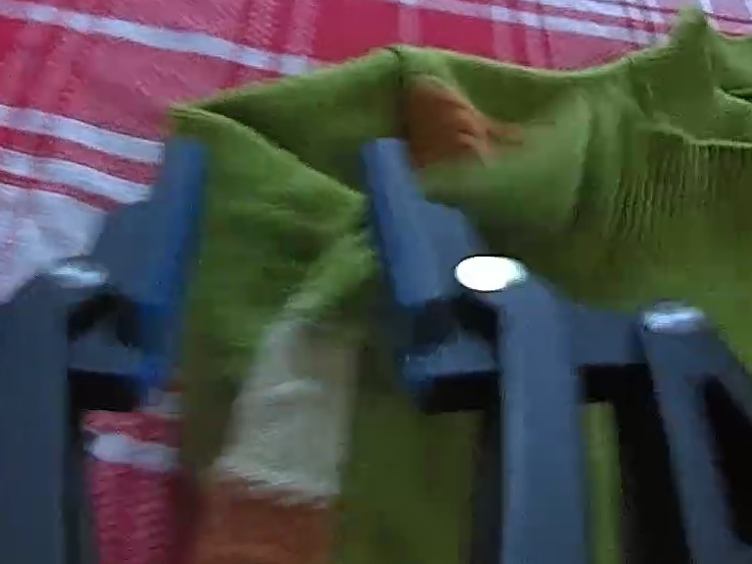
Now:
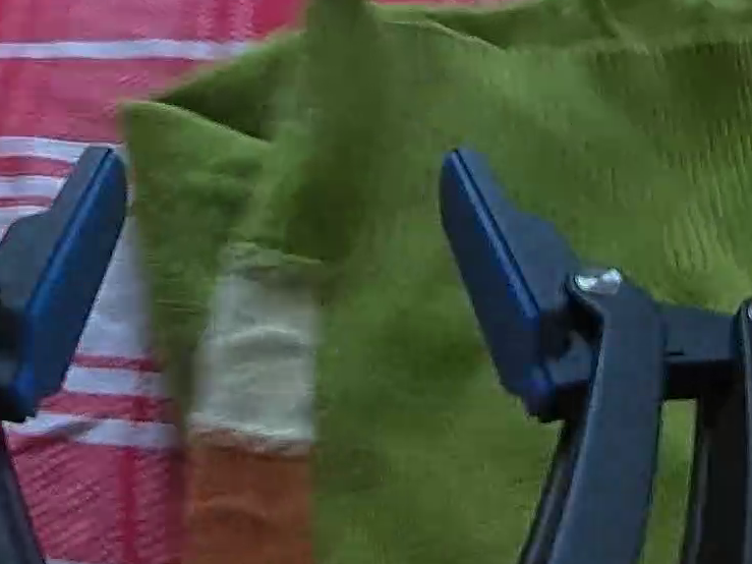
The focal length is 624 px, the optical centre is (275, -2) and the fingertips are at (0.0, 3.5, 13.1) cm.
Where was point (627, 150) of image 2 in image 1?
[652, 242]
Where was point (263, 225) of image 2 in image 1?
[318, 272]
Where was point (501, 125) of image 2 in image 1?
[545, 196]
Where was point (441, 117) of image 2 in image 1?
[492, 178]
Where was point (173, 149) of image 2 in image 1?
[233, 169]
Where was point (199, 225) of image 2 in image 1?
[247, 256]
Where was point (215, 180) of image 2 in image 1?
[268, 210]
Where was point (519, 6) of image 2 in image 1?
[572, 78]
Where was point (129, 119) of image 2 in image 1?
[178, 123]
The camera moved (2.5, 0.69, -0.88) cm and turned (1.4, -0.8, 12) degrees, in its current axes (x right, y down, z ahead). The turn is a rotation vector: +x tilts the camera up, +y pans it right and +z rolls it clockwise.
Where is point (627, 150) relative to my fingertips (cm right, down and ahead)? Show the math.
In image 1: (652, 242)
Lens distortion: too large to triangulate
Estimated depth ≈ 15.9 cm
Right of the camera ≈ 10.4 cm
Down from the camera ≈ 4.5 cm
From the fingertips = (right, down, depth) - fingertips = (10.4, 4.5, 15.9) - (0.0, 3.5, 13.1) = (10.4, 1.0, 2.8) cm
Between the fingers? no
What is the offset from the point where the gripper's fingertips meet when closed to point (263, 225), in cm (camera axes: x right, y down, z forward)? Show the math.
In image 1: (318, 272)
Lens distortion: noticeable, but triangulation still works here
Corrected for the turn = (318, 272) rotated by (-1.4, 0.8, -12) degrees = (386, 275)
Disparity in x = 386 - 263 = 123 px
Pixels from centre = 386 - 275 = 111 px
Depth = (focal length × move right - pixels from centre × move ahead) / disparity = (624 × 2.5 - 111 × (-0.88)) / 123 = (1560 - (-97.68)) / 123 = 1657.68 / 123 = 13.5 cm
Right of the camera ≈ -0.3 cm
Down from the camera ≈ 5.2 cm
From the fingertips = (right, down, depth) - fingertips = (-0.3, 5.2, 13.5) - (0.0, 3.5, 13.1) = (-0.3, 1.7, 0.4) cm
Between the fingers? maybe
